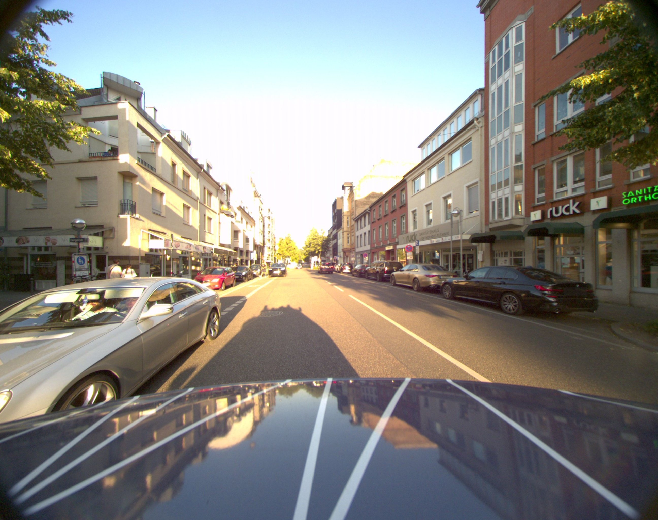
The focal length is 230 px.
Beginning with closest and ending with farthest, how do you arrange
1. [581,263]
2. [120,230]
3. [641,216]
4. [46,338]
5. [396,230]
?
[46,338], [641,216], [581,263], [120,230], [396,230]

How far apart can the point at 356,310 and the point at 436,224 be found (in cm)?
1369

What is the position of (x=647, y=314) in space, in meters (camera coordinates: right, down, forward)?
(9.57, 1.58, 6.97)

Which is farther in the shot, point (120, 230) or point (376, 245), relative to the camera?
point (376, 245)

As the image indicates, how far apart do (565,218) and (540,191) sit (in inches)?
79.1

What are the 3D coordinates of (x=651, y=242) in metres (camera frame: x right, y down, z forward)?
(9.85, -0.60, 7.09)

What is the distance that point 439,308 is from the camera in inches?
313

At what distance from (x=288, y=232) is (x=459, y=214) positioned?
58382mm

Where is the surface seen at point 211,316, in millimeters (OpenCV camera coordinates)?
(-2496, 1135, 4854)

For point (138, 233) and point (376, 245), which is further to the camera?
point (376, 245)

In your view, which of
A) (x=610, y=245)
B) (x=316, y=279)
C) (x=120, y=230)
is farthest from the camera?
(x=316, y=279)

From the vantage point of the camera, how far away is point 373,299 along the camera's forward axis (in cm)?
992

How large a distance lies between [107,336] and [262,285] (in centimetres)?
1527

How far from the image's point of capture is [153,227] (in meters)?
14.9

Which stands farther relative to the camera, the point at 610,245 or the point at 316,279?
the point at 316,279

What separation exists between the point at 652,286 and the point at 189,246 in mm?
22848

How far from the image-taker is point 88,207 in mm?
13324

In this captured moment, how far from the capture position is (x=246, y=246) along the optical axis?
136 feet

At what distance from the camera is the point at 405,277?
13452 millimetres

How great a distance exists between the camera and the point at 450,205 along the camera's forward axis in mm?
17191

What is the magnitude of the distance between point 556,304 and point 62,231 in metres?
22.4

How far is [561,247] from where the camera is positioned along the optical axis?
980 cm

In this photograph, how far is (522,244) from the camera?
1112 centimetres
